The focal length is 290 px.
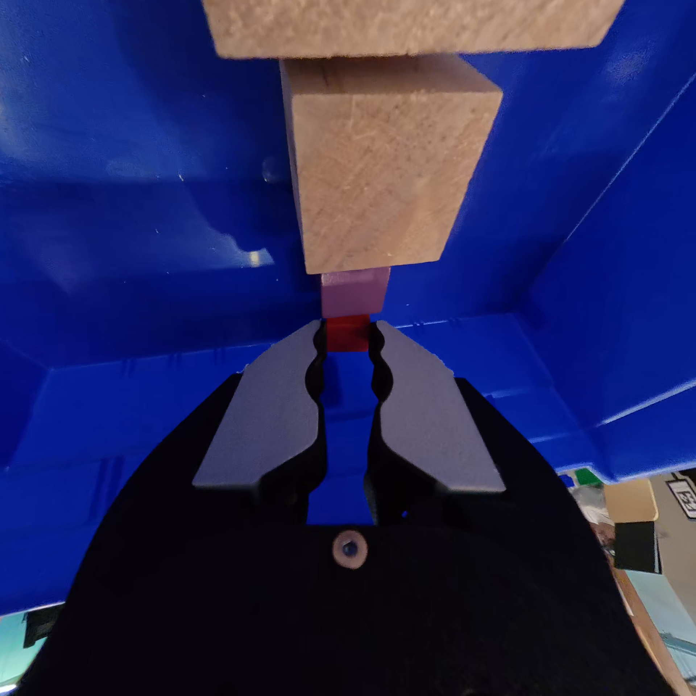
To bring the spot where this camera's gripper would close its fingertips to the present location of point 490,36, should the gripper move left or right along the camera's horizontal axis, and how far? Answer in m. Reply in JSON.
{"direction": "right", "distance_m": 0.017}

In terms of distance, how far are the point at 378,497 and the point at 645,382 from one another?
12.1 centimetres

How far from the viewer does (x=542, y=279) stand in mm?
159

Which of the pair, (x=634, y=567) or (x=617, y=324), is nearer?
(x=617, y=324)

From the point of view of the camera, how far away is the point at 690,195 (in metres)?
0.097

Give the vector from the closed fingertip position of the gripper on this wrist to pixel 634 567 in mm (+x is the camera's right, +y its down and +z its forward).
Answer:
(1525, 1179, 1411)

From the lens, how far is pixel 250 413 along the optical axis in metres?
0.079

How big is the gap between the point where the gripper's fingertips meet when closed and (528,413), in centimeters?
10.6

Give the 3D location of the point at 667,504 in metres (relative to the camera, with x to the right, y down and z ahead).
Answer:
(5.202, 2.540, 4.753)

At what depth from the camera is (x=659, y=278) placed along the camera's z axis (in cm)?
10.9

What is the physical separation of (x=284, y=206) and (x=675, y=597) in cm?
728.1

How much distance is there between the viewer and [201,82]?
73mm

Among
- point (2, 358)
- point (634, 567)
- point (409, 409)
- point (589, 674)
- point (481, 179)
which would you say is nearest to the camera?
point (589, 674)

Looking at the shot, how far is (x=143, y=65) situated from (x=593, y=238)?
0.555ft

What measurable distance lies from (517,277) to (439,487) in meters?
0.138

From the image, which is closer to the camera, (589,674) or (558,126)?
(589,674)

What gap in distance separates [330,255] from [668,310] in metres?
0.128

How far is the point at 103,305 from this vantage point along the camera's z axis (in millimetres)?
126

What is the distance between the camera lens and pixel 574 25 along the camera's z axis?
0.037m

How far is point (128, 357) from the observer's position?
0.156m

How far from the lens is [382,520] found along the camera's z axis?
88 millimetres

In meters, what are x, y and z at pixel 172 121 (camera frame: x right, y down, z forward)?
(-0.047, -0.060, 0.078)

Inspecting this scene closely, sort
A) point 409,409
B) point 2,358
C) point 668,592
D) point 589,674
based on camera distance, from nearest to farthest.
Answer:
point 589,674 < point 409,409 < point 2,358 < point 668,592

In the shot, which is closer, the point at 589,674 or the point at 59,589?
the point at 589,674

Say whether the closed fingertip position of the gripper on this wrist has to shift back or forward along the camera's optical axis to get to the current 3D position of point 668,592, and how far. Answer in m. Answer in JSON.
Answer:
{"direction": "forward", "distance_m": 4.149}

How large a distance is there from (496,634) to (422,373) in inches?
2.46

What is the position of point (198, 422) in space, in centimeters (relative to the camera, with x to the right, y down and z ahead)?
(-3.9, 1.9, 7.6)
